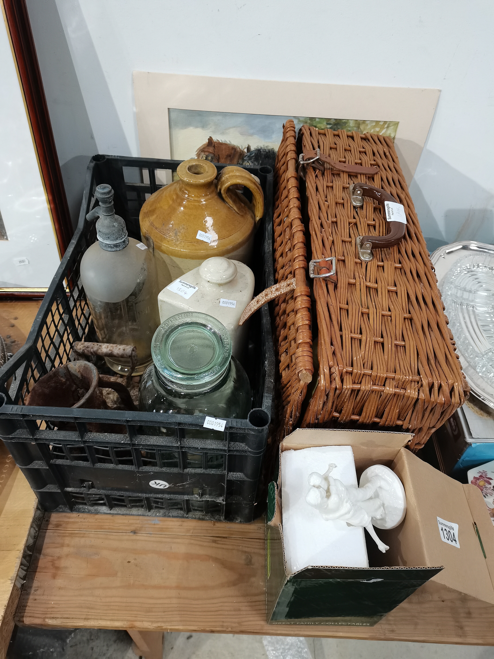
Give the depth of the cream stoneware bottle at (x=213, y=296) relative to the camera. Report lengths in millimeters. 918
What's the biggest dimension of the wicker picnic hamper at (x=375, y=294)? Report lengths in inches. 19
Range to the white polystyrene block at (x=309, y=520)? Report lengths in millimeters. 813
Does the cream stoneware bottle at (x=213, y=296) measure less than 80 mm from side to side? No
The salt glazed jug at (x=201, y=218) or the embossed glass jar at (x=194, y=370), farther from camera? salt glazed jug
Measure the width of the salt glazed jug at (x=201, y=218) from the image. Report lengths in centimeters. 22
